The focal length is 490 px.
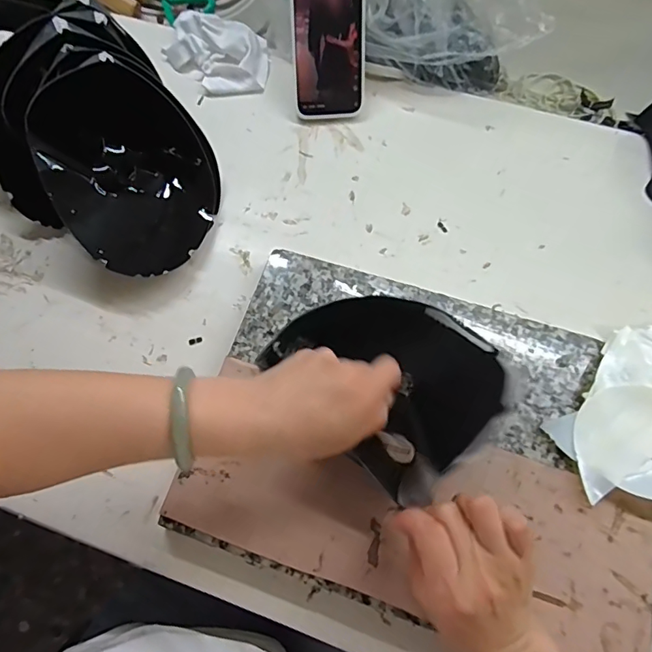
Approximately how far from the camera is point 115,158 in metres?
0.534

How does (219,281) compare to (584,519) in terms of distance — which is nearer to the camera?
(584,519)

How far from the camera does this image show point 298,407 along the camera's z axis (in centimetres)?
32.0

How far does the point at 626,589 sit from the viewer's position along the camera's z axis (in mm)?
385

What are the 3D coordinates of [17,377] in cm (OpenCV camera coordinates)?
(-18.6, 3.1, 28.4)

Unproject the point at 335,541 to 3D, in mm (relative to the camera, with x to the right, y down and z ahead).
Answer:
(7, 173, 388)

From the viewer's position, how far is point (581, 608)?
379 mm

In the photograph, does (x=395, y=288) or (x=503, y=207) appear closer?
(x=395, y=288)

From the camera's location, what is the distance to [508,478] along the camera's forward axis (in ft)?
1.358

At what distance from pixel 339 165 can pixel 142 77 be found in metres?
0.226

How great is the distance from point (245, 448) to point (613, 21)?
0.644 m

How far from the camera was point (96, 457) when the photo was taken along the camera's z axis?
0.306 m

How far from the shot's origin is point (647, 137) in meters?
0.588

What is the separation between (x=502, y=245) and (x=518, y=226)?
0.032 metres

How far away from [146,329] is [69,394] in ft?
0.633

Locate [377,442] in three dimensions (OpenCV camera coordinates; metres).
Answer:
(0.043, 0.101, 0.425)

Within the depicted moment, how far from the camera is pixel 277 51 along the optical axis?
2.113 feet

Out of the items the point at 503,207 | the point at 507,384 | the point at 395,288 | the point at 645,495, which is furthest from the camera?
the point at 503,207

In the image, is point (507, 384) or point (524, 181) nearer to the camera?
point (507, 384)

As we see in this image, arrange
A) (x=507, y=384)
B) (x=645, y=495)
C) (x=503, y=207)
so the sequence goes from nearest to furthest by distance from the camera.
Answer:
1. (x=507, y=384)
2. (x=645, y=495)
3. (x=503, y=207)

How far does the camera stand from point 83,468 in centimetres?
30.2

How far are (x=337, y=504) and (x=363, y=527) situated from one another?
2.6 cm

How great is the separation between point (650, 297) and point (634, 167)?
162 mm
